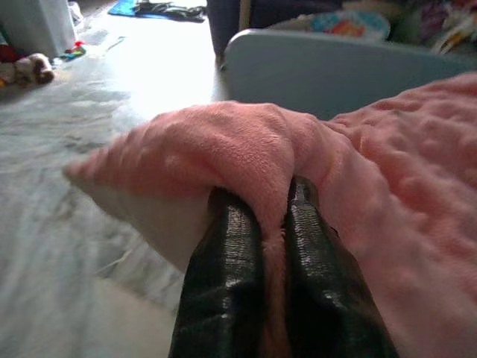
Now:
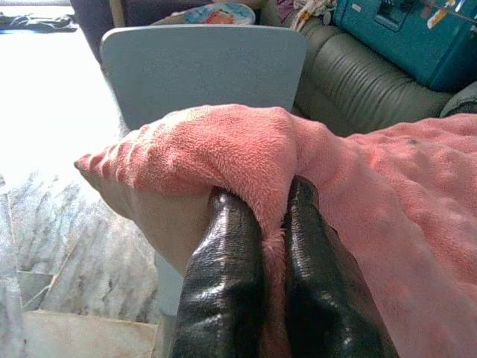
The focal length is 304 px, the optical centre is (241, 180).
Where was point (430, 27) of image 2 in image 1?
out of view
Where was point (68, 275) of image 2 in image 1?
[139, 255]
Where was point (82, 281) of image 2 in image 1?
[148, 265]
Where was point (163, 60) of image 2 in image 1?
[291, 70]
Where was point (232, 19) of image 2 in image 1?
[362, 31]
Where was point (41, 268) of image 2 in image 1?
[119, 240]
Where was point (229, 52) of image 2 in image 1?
[371, 73]
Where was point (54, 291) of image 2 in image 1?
[123, 267]
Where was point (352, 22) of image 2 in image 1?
out of view
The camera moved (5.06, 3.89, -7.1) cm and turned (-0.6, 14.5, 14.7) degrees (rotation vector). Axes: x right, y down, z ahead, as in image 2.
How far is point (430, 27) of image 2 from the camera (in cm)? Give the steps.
Same point in image 1: out of view, so can't triangulate
Depth ≈ 81.9 cm
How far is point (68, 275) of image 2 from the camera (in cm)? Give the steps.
Same point in image 1: (139, 255)
Lens distortion: small
Without the rotation = (139, 255) rotated by (0.6, -14.5, -14.7) degrees = (71, 297)
Disparity in y = 297 − 275 = 22 px
Pixels from centre = 297 − 180 = 117 px
Depth = (focal length × move down − pixels from centre × move ahead) ÷ disparity = (304 × 3.89 − 117 × (-7.1)) ÷ 22 = (1182.56 − (-830.7)) ÷ 22 = 2013.26 ÷ 22 = 91.5 cm
